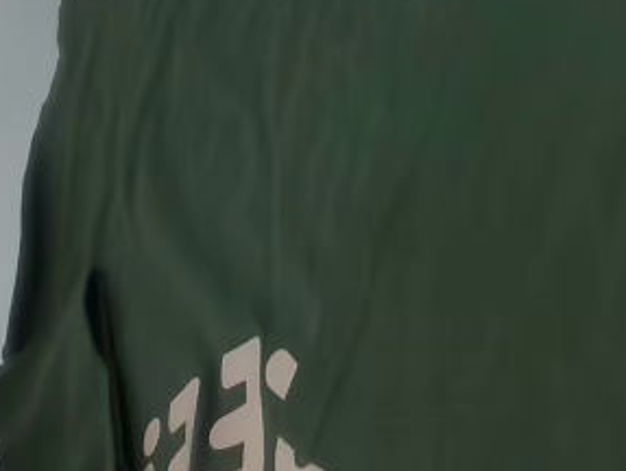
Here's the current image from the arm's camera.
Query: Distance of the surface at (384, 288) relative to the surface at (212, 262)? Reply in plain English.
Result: Just about 0.136 m.
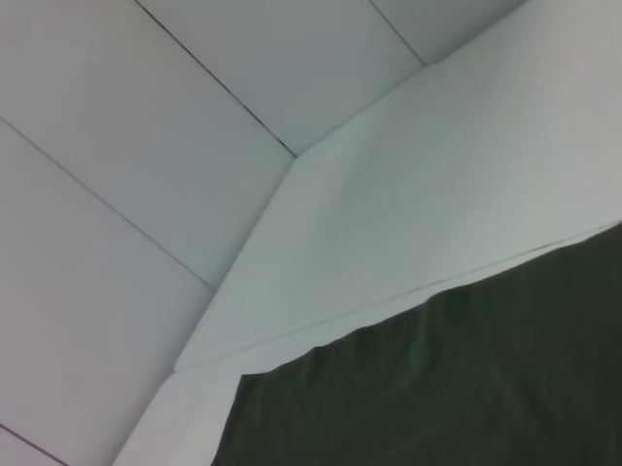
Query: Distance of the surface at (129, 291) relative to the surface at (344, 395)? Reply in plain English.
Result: Just about 0.600 m.
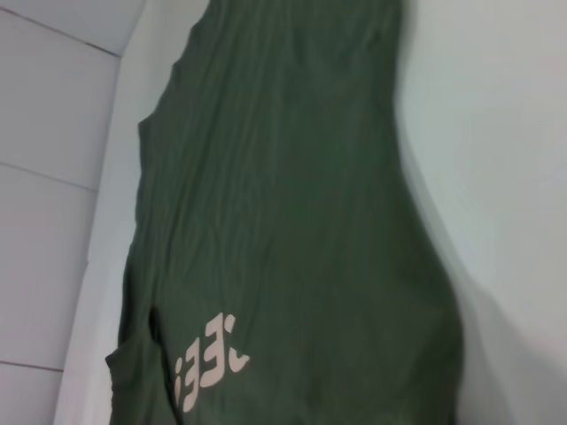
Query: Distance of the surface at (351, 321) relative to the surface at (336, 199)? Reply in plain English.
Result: Just about 0.077 m.
